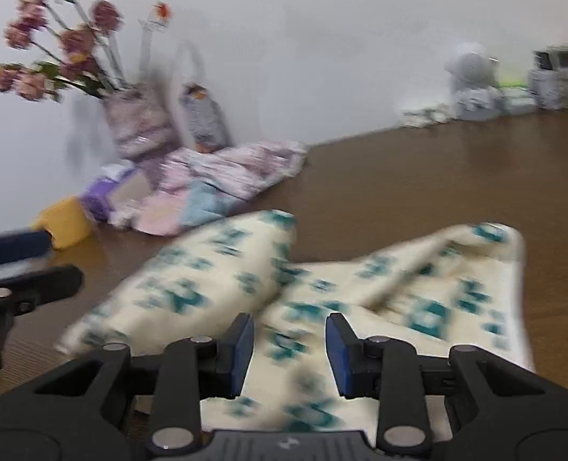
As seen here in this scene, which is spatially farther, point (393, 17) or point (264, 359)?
point (393, 17)

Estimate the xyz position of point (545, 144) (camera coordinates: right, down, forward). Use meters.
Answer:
(0.325, -0.106, 0.410)

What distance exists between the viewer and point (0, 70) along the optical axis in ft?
2.251

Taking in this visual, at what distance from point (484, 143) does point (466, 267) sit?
33.2 centimetres

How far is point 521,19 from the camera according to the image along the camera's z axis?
54.7 cm

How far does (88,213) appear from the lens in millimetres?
769

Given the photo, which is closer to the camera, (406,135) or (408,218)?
(408,218)

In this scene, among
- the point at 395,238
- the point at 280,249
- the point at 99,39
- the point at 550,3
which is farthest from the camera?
the point at 99,39

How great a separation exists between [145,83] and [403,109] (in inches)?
20.89

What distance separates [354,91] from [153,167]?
43.5 centimetres

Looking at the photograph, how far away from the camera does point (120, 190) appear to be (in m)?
0.714

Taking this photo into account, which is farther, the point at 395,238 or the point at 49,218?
the point at 49,218

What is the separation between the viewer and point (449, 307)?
0.207m

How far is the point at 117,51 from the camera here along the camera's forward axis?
0.830 meters

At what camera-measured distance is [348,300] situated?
0.745 feet

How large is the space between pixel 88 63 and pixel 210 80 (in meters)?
0.264

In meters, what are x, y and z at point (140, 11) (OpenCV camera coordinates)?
(-0.330, -0.499, 0.769)

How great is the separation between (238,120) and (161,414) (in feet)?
2.653

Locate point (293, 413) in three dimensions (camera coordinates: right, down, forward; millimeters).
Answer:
(4, 89, 179)

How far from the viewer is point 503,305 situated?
0.205 meters

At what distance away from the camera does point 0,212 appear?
4.265 ft

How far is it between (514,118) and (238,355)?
62.0 cm

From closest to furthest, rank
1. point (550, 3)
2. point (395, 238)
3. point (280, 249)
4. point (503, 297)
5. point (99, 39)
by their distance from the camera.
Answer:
point (503, 297) → point (280, 249) → point (395, 238) → point (550, 3) → point (99, 39)
